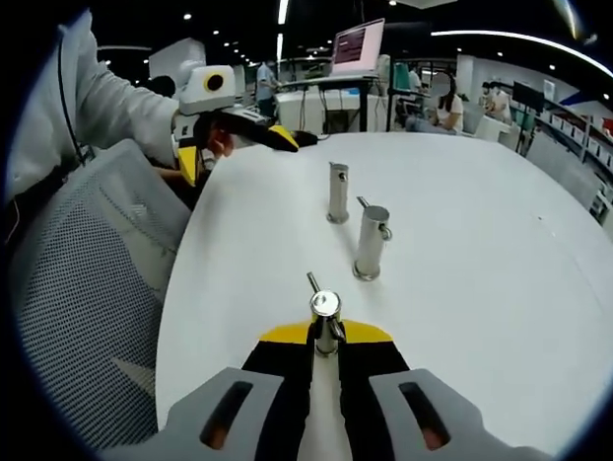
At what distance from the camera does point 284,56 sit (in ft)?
13.59

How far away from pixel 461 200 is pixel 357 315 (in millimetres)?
254

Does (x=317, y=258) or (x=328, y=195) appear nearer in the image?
(x=317, y=258)

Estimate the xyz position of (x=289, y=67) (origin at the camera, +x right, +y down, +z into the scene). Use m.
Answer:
(-0.517, -4.219, 4.204)

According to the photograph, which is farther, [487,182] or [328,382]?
[487,182]

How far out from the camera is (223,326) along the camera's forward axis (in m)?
0.15

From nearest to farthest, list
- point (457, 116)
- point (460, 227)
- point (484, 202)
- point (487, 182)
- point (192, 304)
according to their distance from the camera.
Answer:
point (192, 304) → point (460, 227) → point (484, 202) → point (487, 182) → point (457, 116)

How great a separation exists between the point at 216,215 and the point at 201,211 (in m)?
0.04

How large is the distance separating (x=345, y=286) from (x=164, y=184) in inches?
11.41

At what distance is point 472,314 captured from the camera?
0.13 meters

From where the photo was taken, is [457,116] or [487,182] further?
[457,116]

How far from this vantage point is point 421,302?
148mm

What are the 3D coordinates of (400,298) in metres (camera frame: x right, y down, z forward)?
(0.078, 0.057, 0.155)

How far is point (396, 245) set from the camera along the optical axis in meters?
0.20

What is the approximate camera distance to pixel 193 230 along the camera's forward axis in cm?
25.1

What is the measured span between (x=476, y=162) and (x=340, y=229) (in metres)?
0.47

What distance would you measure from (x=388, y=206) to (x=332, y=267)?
12.4 centimetres

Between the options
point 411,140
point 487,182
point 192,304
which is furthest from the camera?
point 411,140

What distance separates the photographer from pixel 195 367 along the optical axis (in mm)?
118

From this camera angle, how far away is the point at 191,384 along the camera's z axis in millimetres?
107

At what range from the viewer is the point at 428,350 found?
115 mm

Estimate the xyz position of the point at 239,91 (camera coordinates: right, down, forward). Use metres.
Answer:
(-1.870, -3.770, 4.566)

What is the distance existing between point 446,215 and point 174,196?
0.39m
